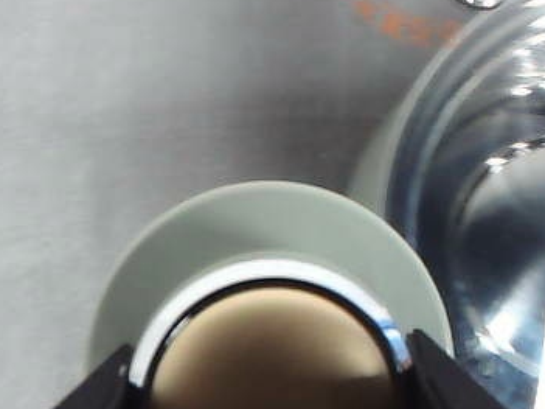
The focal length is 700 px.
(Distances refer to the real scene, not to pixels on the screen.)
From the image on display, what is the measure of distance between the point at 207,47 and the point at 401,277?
13.97 inches

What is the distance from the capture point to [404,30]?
1.505 feet

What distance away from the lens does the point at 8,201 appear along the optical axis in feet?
1.452

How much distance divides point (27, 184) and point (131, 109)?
0.261 ft

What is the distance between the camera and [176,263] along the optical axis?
0.406ft

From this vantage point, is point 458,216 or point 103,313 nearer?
point 103,313

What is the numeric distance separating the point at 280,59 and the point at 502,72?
16.5 centimetres

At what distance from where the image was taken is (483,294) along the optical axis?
39.5 cm

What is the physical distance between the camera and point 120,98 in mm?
454

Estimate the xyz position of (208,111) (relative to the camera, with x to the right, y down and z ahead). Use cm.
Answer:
(-4.1, -6.0, 45.1)

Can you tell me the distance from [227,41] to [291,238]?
1.169ft

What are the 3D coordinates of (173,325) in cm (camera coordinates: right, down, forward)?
(-1.5, 1.8, 10.6)

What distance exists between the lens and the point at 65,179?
44.5 centimetres

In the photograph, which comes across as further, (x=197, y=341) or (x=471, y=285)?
(x=471, y=285)

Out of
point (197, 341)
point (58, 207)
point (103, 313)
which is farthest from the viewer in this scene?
point (58, 207)

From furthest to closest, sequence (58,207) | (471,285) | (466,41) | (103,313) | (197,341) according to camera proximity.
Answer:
(58,207) → (471,285) → (466,41) → (103,313) → (197,341)

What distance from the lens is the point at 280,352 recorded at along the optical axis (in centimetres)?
10.6

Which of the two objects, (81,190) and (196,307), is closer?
(196,307)

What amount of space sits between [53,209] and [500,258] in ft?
0.886

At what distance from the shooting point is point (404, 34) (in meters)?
0.458

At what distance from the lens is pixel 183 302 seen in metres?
0.107

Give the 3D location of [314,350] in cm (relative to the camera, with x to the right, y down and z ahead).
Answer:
(0.6, 2.2, 10.6)

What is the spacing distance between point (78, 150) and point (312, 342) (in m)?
0.370
